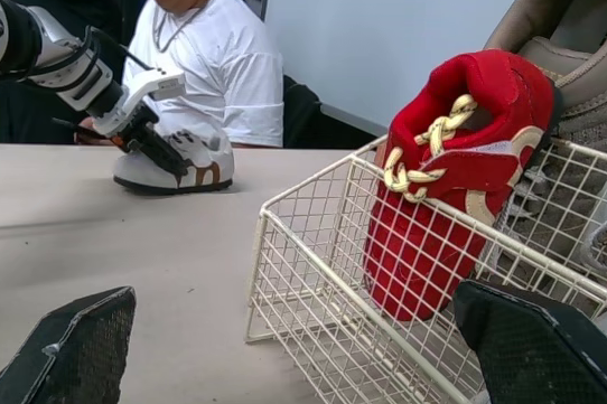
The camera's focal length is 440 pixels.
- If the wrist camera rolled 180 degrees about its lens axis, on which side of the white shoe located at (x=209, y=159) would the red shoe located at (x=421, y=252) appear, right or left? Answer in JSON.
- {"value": "left"}
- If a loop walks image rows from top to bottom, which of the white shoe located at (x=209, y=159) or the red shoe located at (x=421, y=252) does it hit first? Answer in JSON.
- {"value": "the white shoe"}
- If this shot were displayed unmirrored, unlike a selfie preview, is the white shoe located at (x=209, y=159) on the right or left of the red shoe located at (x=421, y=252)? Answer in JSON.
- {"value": "left"}
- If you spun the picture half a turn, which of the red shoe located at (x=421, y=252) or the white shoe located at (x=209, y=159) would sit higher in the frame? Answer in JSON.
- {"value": "the red shoe"}
